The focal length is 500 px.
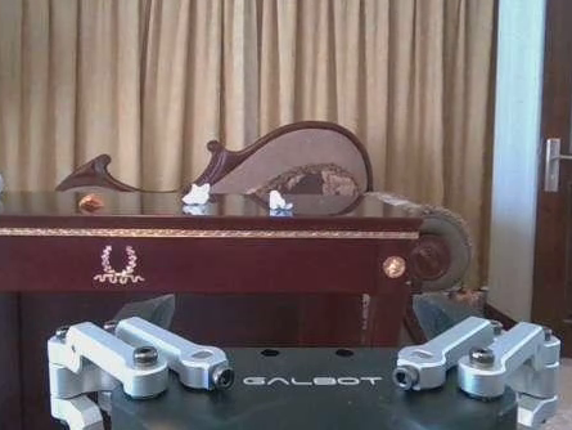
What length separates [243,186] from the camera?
2.503m

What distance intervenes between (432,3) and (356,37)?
521 millimetres

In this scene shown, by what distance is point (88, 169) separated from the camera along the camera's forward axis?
2.489 meters

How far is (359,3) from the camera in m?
3.058

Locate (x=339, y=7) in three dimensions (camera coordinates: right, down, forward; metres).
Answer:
(0.333, -1.285, 3.049)

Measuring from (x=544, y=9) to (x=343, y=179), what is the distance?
1.180 meters

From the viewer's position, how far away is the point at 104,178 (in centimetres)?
250.2

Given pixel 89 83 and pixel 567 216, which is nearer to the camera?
pixel 567 216

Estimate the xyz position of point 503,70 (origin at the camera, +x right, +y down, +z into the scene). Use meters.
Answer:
(1.163, -0.778, 2.681)

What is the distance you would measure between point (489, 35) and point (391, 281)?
269.5cm

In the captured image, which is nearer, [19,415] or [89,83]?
[19,415]

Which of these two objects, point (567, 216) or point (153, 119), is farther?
point (153, 119)

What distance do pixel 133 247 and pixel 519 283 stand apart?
2.145 metres

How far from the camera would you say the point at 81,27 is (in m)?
2.909

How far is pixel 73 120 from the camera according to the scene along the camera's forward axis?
297.6 centimetres

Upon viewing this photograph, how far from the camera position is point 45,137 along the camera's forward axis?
2.971 m

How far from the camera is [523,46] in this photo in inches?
96.88

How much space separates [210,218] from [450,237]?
1077 millimetres

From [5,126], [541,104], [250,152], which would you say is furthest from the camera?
[5,126]

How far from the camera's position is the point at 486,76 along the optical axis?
3.164 metres

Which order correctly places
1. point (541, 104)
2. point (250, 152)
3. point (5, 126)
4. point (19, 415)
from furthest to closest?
point (5, 126) > point (250, 152) > point (541, 104) > point (19, 415)

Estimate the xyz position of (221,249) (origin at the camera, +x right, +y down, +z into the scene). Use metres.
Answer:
(-0.125, 0.065, 0.979)

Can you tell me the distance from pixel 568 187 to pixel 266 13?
1.924 metres
